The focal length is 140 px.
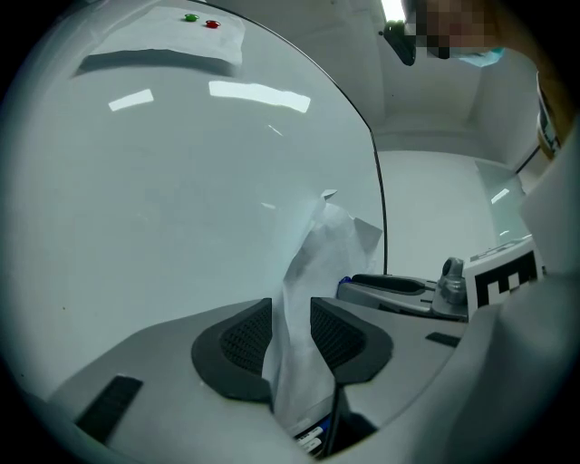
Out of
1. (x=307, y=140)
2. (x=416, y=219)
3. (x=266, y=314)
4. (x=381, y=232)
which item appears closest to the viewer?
(x=266, y=314)

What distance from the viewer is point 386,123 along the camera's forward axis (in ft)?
4.829

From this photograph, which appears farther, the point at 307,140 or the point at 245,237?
the point at 307,140

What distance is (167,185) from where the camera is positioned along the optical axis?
6.7cm

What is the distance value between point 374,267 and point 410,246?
3.527 feet

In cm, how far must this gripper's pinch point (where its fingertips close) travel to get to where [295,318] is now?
3.1

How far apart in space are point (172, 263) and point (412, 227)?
1.434 metres

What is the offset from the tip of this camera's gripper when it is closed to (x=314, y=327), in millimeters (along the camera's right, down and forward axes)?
(11, 28, -9)

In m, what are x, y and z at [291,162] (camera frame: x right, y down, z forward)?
(0.000, -0.074, 0.137)

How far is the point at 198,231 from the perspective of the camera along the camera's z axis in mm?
79

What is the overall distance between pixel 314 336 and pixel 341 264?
0.096 m

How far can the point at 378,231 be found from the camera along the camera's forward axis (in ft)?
0.715

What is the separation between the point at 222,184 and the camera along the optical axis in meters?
0.091

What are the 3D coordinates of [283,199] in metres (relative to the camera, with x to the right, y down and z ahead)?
(-0.007, -0.029, 0.125)

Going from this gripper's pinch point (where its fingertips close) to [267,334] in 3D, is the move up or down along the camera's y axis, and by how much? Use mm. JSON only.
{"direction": "down", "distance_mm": 33}

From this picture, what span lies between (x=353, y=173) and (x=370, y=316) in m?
0.248

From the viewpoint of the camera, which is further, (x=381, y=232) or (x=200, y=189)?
(x=381, y=232)

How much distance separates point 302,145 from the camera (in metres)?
0.152

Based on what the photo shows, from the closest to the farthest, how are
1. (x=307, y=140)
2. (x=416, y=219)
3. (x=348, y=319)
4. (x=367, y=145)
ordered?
(x=348, y=319) < (x=307, y=140) < (x=367, y=145) < (x=416, y=219)

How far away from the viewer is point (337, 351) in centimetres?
7.2

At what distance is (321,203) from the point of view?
0.510 ft

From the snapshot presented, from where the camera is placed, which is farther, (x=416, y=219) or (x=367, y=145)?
(x=416, y=219)

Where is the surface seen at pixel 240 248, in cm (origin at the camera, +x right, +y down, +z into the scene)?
(-3.7, 1.3, 9.5)

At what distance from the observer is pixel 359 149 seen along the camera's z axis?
292 millimetres

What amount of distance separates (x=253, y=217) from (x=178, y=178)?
0.061 m

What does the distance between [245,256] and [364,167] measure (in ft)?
1.111

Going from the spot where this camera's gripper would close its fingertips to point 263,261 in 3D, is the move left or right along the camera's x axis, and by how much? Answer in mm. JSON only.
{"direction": "left", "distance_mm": 30}
